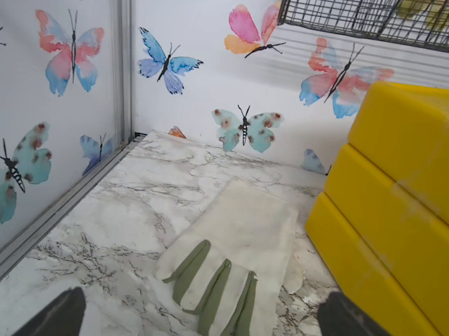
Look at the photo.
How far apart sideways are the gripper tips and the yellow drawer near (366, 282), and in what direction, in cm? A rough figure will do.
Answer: Right by 18 cm.
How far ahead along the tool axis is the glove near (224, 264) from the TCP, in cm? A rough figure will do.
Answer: 16 cm.
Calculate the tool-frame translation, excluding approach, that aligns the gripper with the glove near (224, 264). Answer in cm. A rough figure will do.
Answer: Right by 3 cm, down by 16 cm.
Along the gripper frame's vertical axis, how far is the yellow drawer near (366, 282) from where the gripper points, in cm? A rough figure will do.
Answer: Down by 15 cm.
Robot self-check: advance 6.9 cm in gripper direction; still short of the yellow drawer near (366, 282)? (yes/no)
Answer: Yes.
